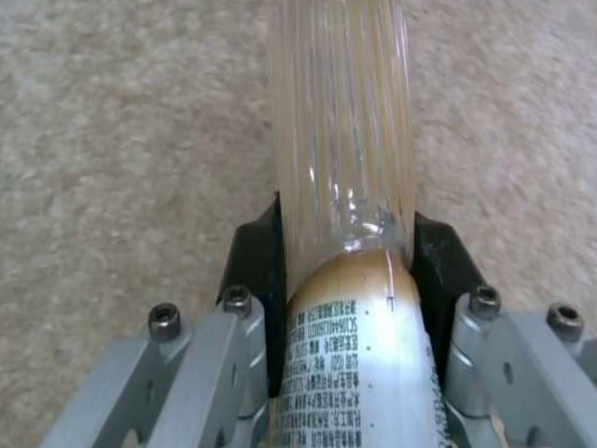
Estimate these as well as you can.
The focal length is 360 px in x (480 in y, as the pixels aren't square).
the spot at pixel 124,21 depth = 16.4 centimetres
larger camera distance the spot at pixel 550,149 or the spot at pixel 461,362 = the spot at pixel 550,149
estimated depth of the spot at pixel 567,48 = 22.6 centimetres
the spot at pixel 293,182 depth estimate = 10.9 centimetres
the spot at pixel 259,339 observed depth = 8.6 centimetres
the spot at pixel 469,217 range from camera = 16.4 centimetres
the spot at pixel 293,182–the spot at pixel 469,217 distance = 9.7 centimetres
